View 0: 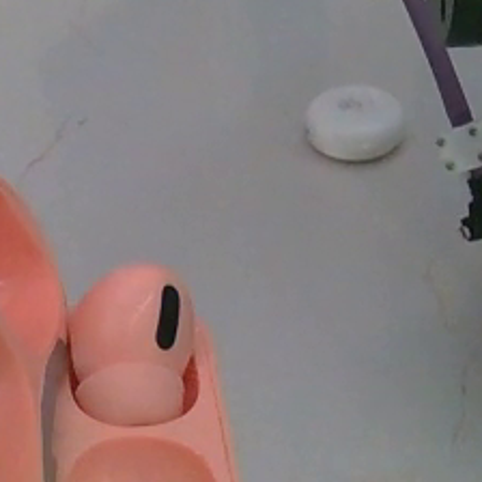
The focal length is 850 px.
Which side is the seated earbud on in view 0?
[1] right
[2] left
2
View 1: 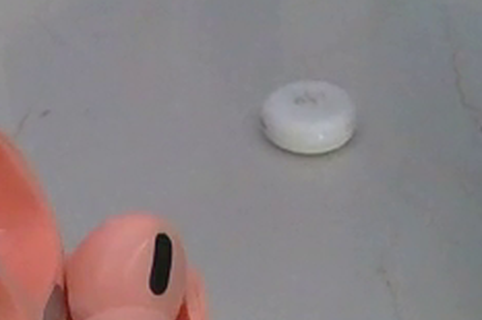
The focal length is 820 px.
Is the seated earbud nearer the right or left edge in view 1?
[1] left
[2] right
1
